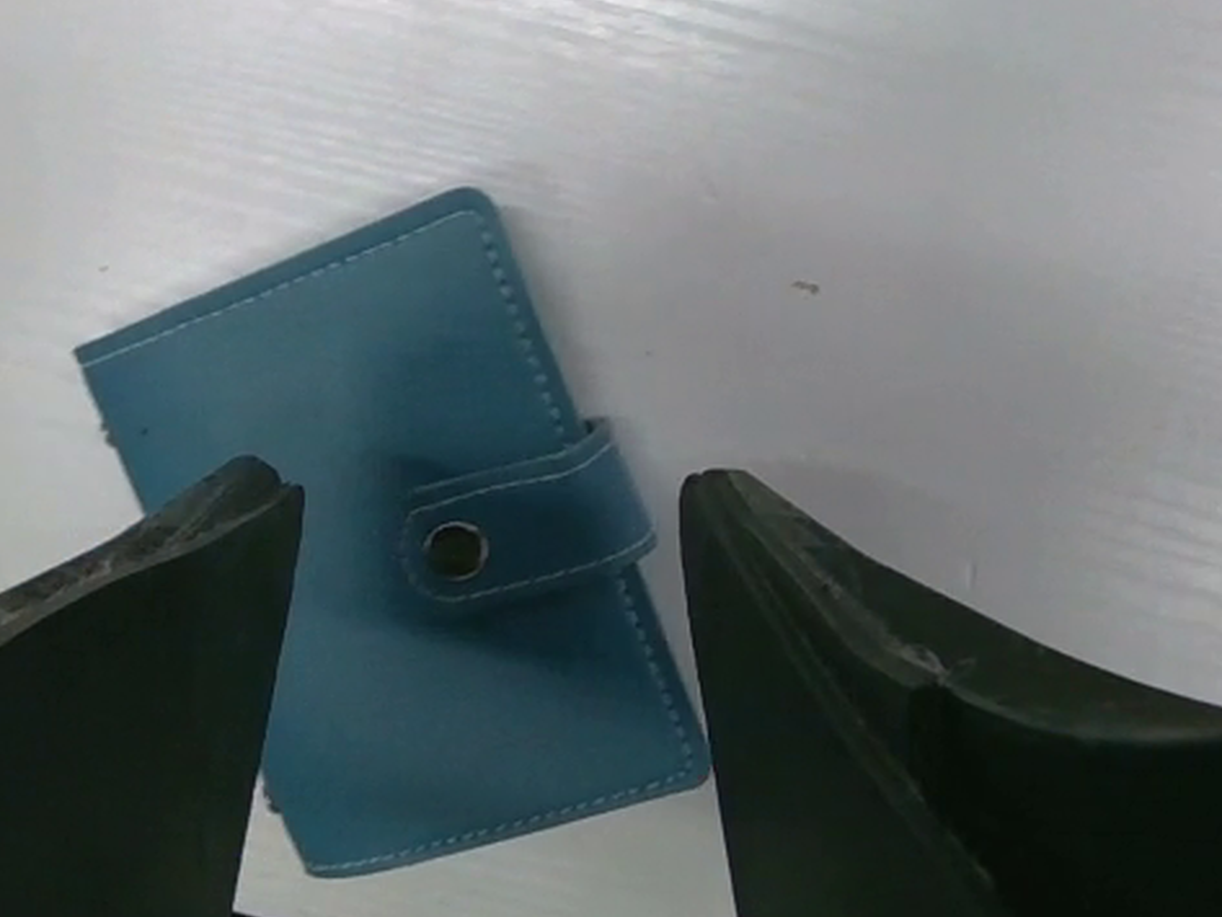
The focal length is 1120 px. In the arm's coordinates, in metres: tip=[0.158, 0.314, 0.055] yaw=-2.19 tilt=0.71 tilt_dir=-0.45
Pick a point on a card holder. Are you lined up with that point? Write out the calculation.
Card holder: at (484, 716)
Where the gripper would land if lowered vertically: (517, 431)
Offset right in the image ≈ -0.005 m
Offset up in the image ≈ -0.050 m
Image right, in the arm's axes = (cos(yaw), sin(yaw)) = (cos(-2.19), sin(-2.19)) = (-0.580, -0.814)
Image up, in the arm's axes = (-sin(yaw), cos(yaw)) = (0.814, -0.580)
Move = offset right × image right + offset up × image up = -0.005 × (-0.580, -0.814) + (-0.050) × (0.814, -0.580) = (-0.038, 0.033) m
Target = tip + move = (0.158, 0.314) + (-0.038, 0.033) = (0.120, 0.347) m
Length of the move = √((-0.038)² + 0.033²) = 0.050 m
Lined up (within 0.02 m)? 0.050 ≥ 0.02, so no
